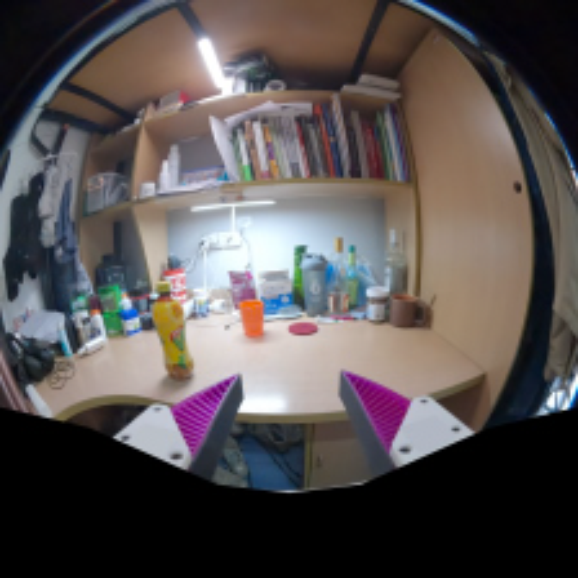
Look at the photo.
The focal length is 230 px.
### How much distance separates the camera from the light wooden desk @ (272, 370) (cm)?
47.2

### How much distance separates the camera from the red cap @ (303, 328) (cm)?
69.5

### How much distance separates the camera from the wooden wall panel @ (465, 220) (cm)?
42.0

### How much distance separates the camera from the surface at (197, 424) (cm)?
8.4

### How much distance separates the camera from the orange cup @ (251, 316) (cm)?
63.9

### How much distance separates the camera from the surface at (174, 347) (cm)?
39.6

### Which one's further back, the surface at (187, 445) or the surface at (429, 339)?
surface at (429, 339)

### Which object has the greater depth, the surface at (287, 414) or the surface at (161, 336)?
surface at (161, 336)

